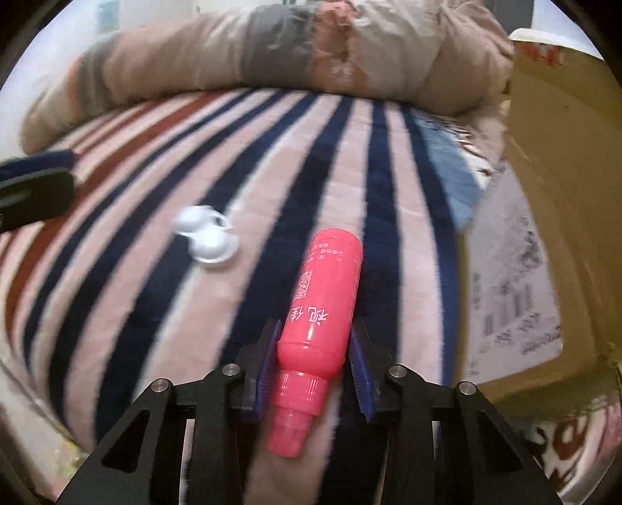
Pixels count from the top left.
The point at (217, 391) has a depth from the camera of 6.6 centimetres.
From where the picture was taken, the point at (182, 252) is about 15.8 centimetres away.
distance from the point at (351, 420) to the point at (410, 317) is roughly 7.4 centimetres
Measured point to point, the point at (109, 209) and the point at (448, 335) are 32.3 centimetres apart.
